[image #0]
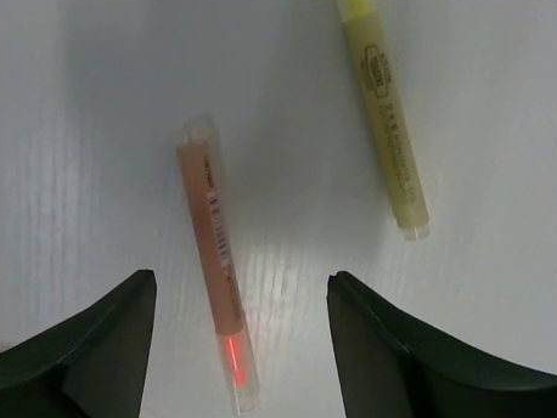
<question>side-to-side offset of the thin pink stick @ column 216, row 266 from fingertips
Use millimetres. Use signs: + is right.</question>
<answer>-10</answer>
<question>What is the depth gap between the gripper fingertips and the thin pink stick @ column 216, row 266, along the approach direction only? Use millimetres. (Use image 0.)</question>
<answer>22</answer>
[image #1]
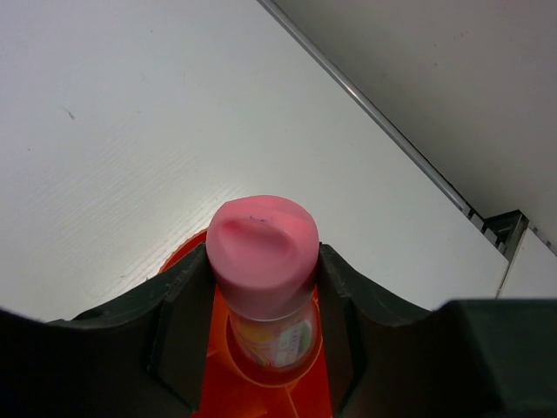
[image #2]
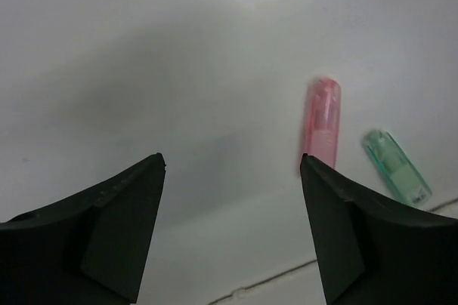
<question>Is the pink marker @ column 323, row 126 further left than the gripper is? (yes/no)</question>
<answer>No.</answer>
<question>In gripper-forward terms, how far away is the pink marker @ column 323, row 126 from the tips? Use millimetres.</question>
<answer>67</answer>
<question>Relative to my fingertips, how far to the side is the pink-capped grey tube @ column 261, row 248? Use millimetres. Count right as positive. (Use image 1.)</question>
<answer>-1</answer>
